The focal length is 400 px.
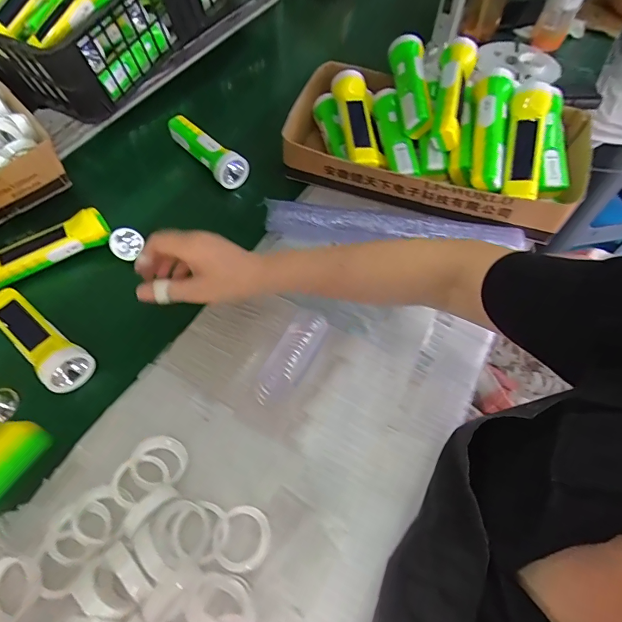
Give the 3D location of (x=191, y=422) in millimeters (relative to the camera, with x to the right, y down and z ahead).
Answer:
(-133, 124, 439)

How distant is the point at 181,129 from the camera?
60.8cm

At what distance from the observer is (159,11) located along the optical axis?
612mm

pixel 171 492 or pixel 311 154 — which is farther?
pixel 311 154

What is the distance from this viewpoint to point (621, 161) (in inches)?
33.16

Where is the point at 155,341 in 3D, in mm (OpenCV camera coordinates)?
(-232, 45, 590)

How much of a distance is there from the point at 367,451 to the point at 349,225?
28.5 centimetres

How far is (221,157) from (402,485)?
0.497 m

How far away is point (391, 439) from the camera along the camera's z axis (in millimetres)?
426

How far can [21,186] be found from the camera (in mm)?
537

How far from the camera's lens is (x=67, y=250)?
528 millimetres

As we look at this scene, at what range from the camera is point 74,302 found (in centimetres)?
55.0

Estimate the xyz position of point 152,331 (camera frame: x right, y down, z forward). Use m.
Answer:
(-0.235, 0.030, 0.587)

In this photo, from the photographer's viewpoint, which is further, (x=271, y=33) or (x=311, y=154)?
(x=271, y=33)

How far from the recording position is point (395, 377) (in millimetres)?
460

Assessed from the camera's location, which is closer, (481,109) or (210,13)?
(481,109)

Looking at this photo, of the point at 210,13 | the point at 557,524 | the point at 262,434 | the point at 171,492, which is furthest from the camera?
the point at 210,13

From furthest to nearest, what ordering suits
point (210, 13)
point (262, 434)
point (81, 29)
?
point (210, 13)
point (81, 29)
point (262, 434)

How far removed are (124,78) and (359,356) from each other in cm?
58.2

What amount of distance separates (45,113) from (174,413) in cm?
55.7

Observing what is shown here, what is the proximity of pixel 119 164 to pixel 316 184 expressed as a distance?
0.398 metres

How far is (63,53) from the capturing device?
21.65 inches

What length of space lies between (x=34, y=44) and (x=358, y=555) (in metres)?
0.767
